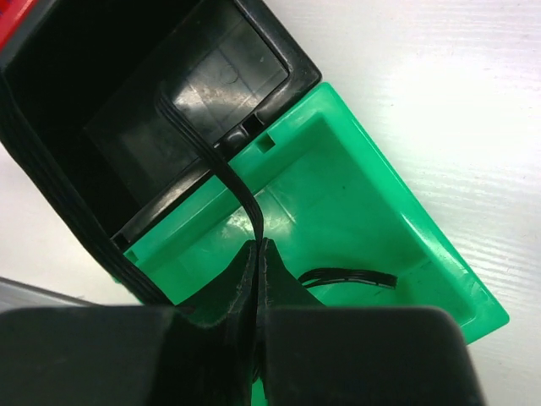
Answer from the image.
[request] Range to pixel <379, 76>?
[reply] About 200 millimeters.
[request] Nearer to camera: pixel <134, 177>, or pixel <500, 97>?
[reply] Pixel <500, 97>.
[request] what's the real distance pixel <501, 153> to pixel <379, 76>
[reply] About 83 millimeters.
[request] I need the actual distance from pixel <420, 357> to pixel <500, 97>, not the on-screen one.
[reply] About 208 millimeters.
